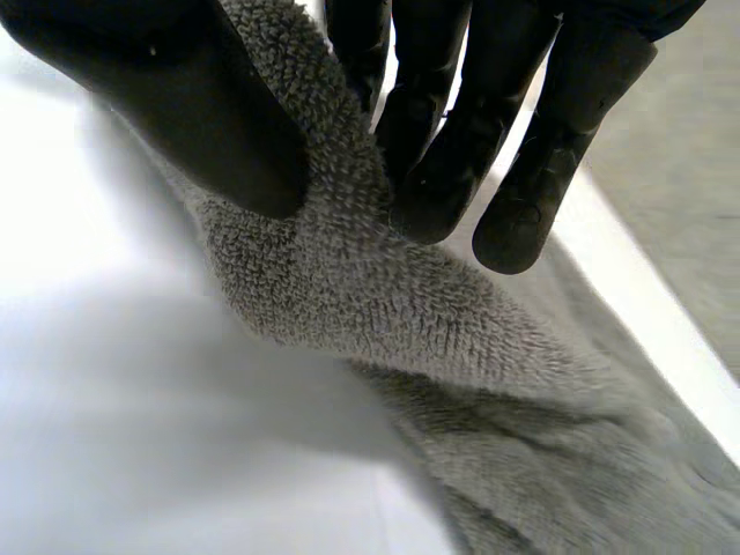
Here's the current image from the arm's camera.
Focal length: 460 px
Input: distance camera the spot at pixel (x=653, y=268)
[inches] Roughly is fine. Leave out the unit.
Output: 24
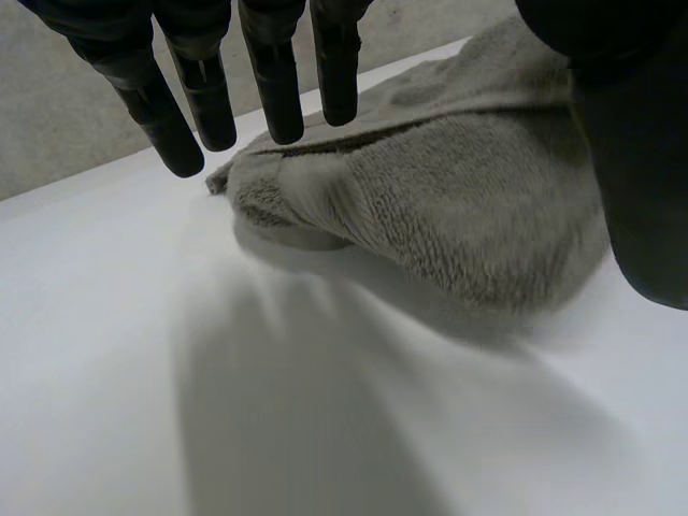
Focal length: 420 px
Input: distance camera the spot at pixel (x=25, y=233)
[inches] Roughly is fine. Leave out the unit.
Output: 19
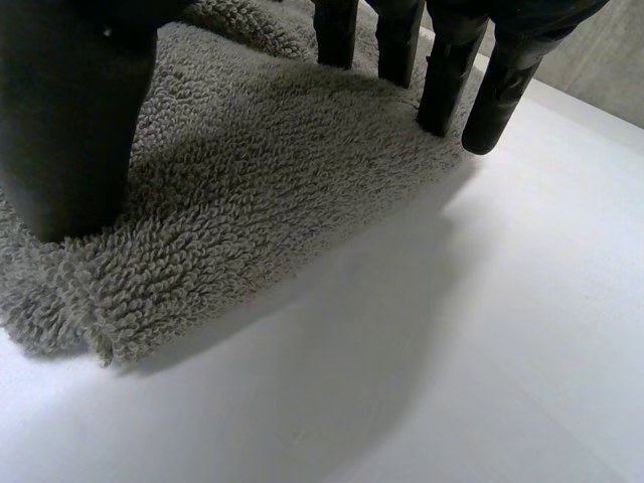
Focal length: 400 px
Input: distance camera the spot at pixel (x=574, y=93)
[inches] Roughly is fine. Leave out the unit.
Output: 21
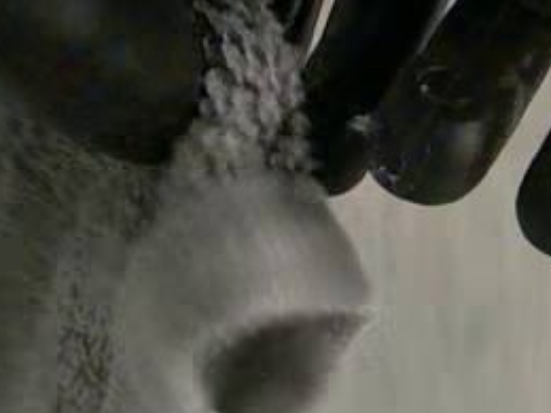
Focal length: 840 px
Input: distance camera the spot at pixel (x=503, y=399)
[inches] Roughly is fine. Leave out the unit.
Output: 27
